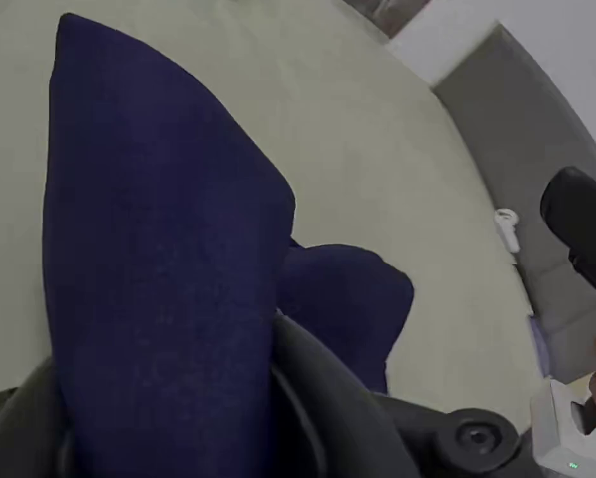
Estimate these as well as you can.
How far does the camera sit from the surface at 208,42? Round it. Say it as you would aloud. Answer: thirty-nine centimetres
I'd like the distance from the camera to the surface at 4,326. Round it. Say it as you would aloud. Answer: fifteen centimetres
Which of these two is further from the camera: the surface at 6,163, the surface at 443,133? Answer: the surface at 443,133
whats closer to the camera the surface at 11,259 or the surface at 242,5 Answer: the surface at 11,259
